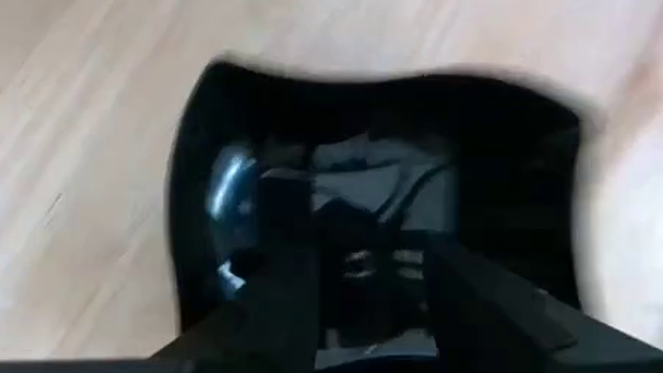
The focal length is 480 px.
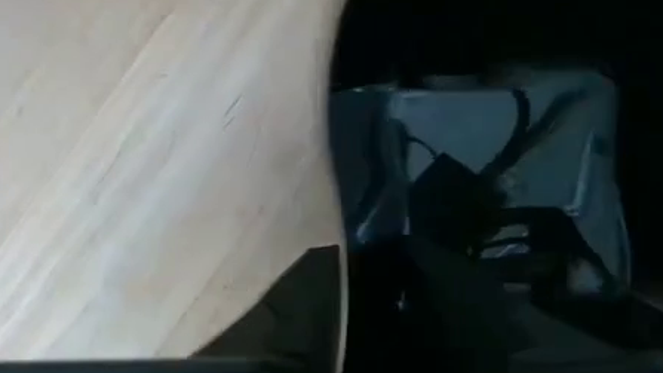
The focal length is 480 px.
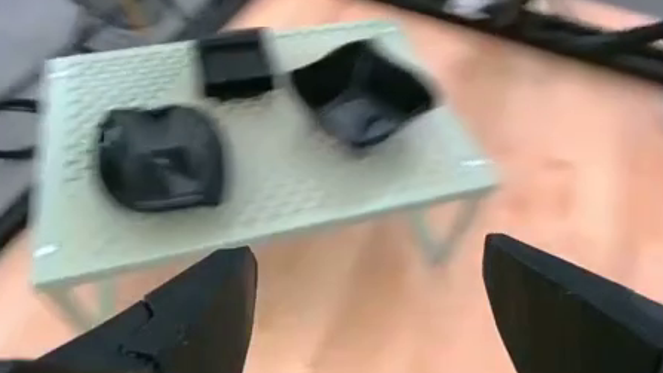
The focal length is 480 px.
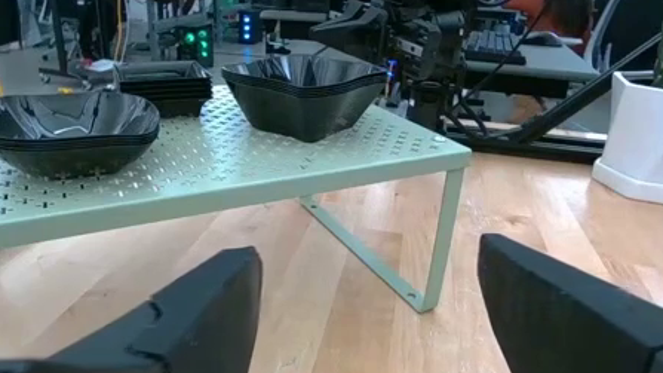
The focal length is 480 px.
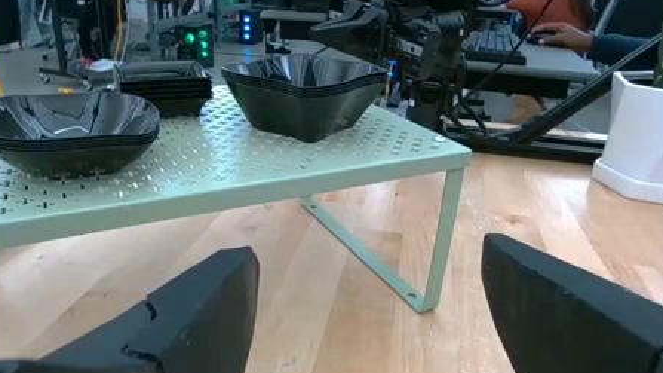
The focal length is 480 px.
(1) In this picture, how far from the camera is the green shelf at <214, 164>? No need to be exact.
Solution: ~27 cm
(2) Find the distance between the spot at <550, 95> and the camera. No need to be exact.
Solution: ~112 cm
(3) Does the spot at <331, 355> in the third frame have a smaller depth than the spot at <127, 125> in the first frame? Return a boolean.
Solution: false
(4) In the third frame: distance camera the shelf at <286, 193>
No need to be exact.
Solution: ~34 cm
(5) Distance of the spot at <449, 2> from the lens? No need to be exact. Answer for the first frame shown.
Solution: ~14 cm
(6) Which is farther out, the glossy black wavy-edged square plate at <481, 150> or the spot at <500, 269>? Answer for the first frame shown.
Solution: the glossy black wavy-edged square plate at <481, 150>
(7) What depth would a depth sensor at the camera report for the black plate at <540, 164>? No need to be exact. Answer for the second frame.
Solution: ~11 cm
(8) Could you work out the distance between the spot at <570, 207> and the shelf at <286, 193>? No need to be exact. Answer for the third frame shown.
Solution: ~35 cm
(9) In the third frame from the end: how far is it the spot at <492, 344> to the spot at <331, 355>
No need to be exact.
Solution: ~14 cm
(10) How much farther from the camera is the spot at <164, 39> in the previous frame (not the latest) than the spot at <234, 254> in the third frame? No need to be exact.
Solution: 384 cm
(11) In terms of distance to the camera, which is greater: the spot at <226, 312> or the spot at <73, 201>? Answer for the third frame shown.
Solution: the spot at <73, 201>
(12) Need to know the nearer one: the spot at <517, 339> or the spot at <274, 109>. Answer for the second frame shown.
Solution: the spot at <517, 339>
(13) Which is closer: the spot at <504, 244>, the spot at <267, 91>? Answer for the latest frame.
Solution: the spot at <504, 244>
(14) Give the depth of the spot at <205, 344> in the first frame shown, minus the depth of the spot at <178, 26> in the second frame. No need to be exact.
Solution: -5 cm
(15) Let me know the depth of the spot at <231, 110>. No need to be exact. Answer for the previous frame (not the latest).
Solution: ~37 cm
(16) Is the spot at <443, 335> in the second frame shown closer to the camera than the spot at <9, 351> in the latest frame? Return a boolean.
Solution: true
